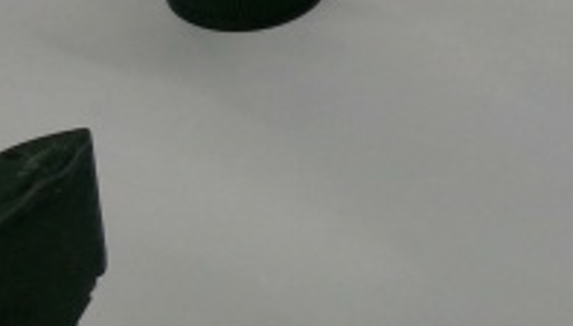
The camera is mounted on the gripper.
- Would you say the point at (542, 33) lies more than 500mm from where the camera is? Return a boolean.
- False
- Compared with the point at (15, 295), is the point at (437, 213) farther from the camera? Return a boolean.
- True
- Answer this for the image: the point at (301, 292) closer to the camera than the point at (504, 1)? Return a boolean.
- True
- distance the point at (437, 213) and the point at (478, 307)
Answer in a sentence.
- My estimate is 37mm.
